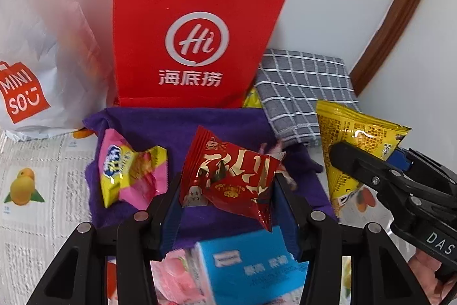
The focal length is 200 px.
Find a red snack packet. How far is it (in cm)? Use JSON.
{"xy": [232, 183], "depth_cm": 10.3}
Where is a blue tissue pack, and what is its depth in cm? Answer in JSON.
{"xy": [248, 268], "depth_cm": 16.6}
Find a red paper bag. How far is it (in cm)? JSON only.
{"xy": [196, 30], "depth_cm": 23.6}
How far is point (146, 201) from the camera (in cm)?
20.8
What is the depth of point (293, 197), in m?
0.092
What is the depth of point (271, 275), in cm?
16.5
